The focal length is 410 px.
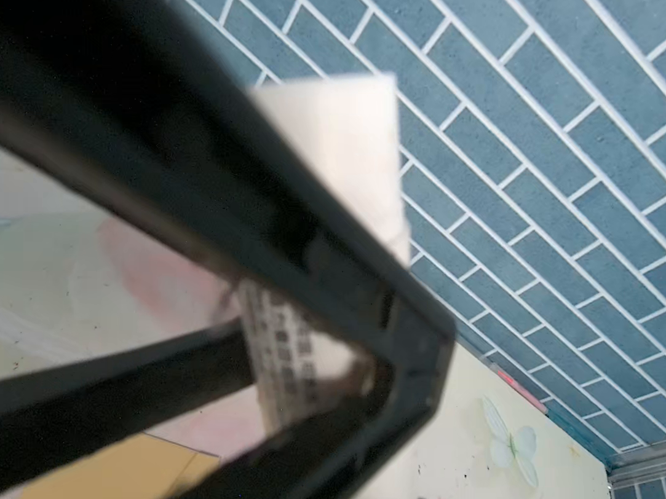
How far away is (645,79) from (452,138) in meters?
0.174

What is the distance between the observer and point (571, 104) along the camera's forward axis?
0.405 metres

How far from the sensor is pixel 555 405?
0.622 m

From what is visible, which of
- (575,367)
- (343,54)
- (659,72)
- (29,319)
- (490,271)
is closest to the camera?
(29,319)

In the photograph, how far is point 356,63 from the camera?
454mm

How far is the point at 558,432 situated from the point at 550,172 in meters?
0.374

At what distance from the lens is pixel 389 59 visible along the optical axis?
1.447 feet

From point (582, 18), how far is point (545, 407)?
492 millimetres

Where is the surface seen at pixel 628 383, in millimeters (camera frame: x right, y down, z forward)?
(414, 176, 555)

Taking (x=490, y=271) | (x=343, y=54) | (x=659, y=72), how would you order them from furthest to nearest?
(x=490, y=271) > (x=343, y=54) > (x=659, y=72)

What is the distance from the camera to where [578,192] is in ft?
1.458

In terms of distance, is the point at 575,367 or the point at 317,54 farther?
the point at 575,367

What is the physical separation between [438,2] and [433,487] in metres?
0.446

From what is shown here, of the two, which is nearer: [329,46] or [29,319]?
[29,319]

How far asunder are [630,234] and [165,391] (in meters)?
0.524

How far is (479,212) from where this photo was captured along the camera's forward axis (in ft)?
1.626

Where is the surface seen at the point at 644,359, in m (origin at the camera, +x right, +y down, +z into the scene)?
(0.412, 0.136, 0.526)

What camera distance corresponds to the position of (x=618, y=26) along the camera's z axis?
363 mm

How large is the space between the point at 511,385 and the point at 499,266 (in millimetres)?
191

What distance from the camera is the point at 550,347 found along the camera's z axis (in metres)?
0.567

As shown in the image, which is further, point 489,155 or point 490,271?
point 490,271

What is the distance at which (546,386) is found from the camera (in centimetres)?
61.1

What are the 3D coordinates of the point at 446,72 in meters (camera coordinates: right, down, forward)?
(0.116, -0.165, 0.429)
